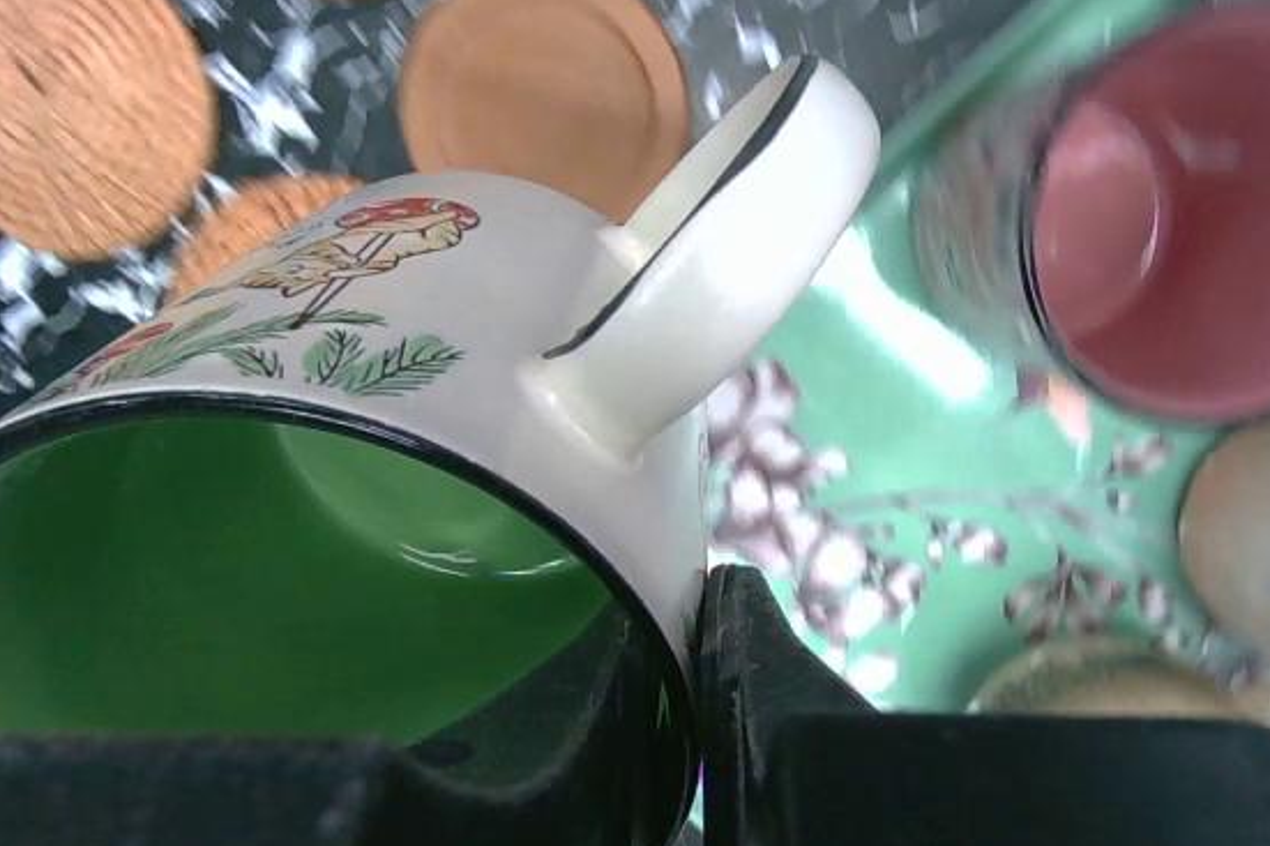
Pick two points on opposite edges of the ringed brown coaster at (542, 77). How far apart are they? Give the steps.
Physical size ≈ 8.6 cm
Edge pixels: (413, 40), (687, 112)
Size in the image = √((687 - 413)² + (112 - 40)²) = 283 px
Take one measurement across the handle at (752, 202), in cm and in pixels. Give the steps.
Physical size ≈ 5.5 cm
Edge pixels: (570, 418), (852, 85)
Size in the image = √((852 - 570)² + (418 - 85)²) = 436 px
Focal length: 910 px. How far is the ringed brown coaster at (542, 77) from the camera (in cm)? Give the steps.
Depth = focal length × physical size / size in the image = 910 × 8.6 / 283 = 27.7 cm
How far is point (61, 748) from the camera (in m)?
0.032
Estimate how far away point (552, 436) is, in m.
0.105
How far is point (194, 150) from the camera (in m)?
0.284
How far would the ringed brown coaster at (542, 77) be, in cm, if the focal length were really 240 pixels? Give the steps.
Depth = focal length × physical size / size in the image = 240 × 8.6 / 283 = 7.3 cm
